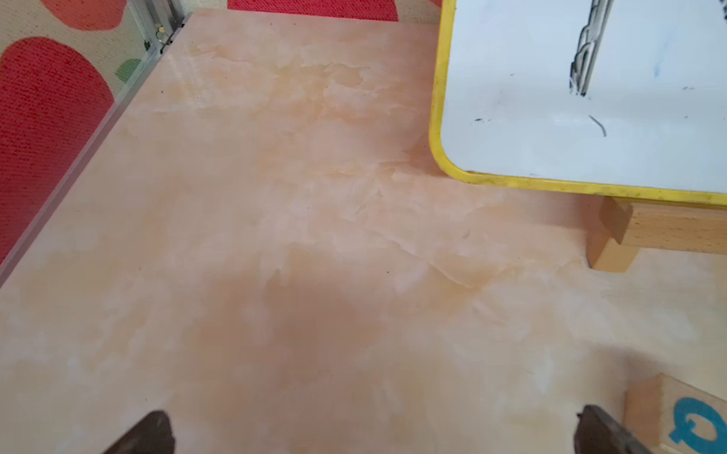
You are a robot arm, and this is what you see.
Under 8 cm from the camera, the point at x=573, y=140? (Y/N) N.
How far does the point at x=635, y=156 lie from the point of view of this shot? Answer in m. The depth is 0.192 m.
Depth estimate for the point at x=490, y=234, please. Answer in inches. It's roughly 9.8 in from the lens.
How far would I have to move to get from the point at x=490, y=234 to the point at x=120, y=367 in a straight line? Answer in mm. 218 mm
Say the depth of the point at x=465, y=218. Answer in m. I'd say 0.257 m.
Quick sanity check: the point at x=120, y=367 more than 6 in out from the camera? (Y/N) Y.
